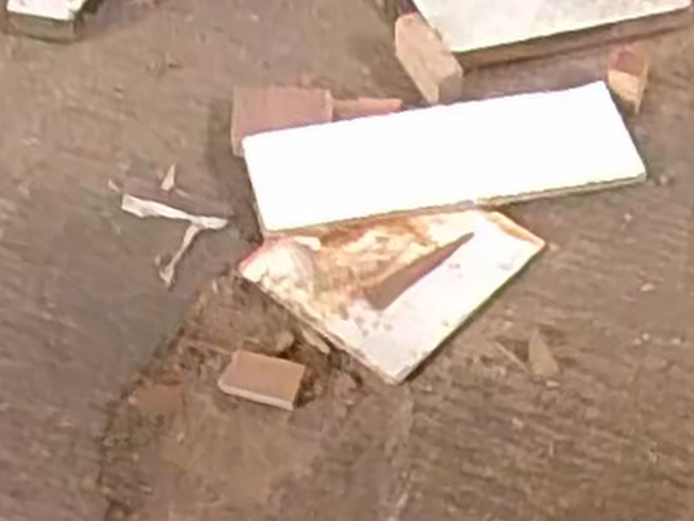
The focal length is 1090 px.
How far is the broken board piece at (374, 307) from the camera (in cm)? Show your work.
Opposite edges: (240, 264), (532, 262)
Actual size ~ 17.0 cm
Size in the image = sqrt((532 - 240)**2 + (264 - 262)**2) = 292 px
Depth = focal length * actual size / size in the image = 1090 * 17.0 / 292 = 63.5 cm
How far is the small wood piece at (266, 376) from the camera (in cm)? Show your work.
Opposite edges: (222, 370), (301, 390)
Actual size ~ 4.4 cm
Size in the image = sqrt((301 - 222)**2 + (390 - 370)**2) = 81 px
Depth = focal length * actual size / size in the image = 1090 * 4.4 / 81 = 59.2 cm
